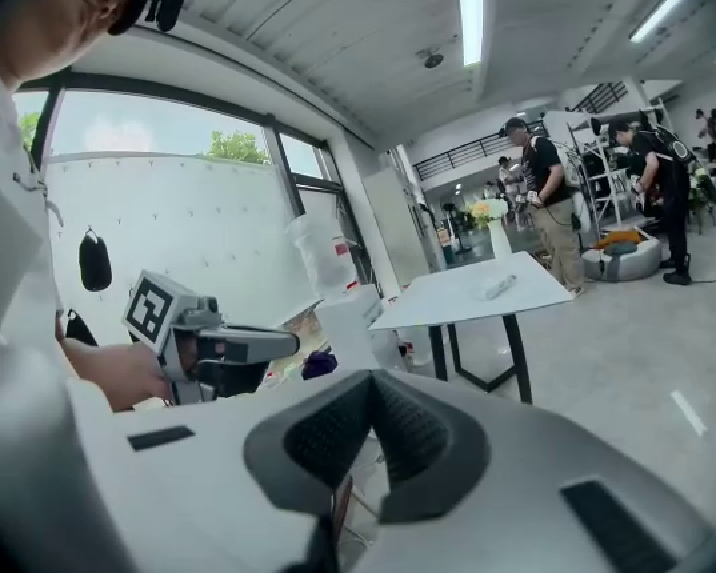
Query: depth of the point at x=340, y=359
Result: 118.6 cm
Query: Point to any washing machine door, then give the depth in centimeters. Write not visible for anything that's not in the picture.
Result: not visible
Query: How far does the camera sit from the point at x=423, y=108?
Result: 245.1 cm
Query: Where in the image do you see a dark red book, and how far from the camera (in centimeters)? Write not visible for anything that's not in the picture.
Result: not visible
